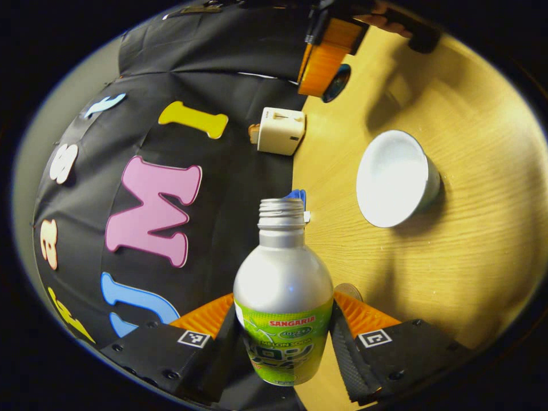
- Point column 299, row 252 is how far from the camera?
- The range from the camera to point column 299, row 252 is 9.7cm.
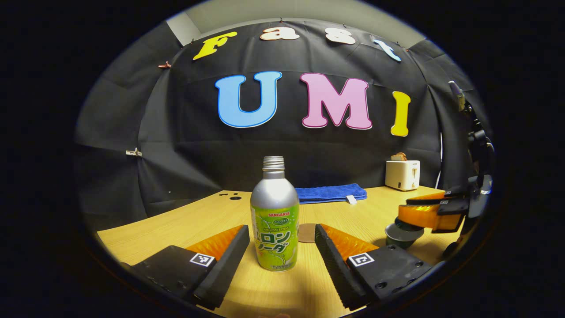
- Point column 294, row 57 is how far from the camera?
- The range from the camera to point column 294, row 57 is 56.6cm.
